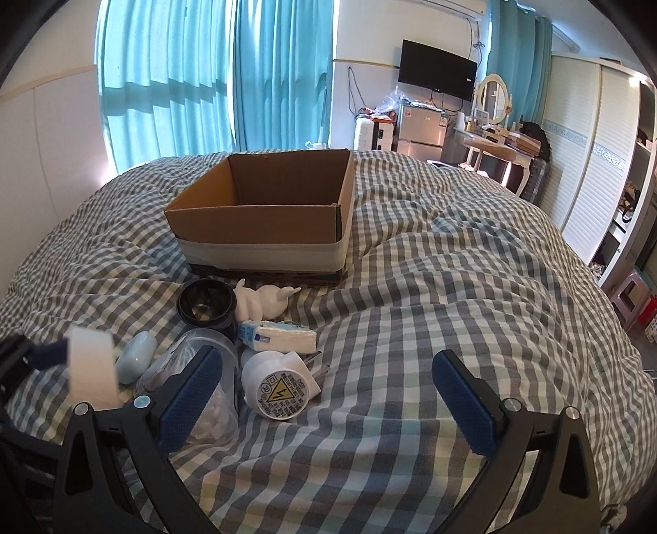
How much greater is the camera distance to pixel [439, 95] than to pixel [165, 342]? Round it.
Answer: The gap is 147 cm.
camera distance: pixel [384, 105] less than pixel [502, 230]? Write 1 for yes and 0 for no.
Answer: 0
What's the depth to pixel [490, 191]? Round it.
Answer: I'd estimate 54 cm.
Please verify whether the lens is less than 4 cm from pixel [470, 461]. Write 1 for yes and 0 for no.
Answer: 0
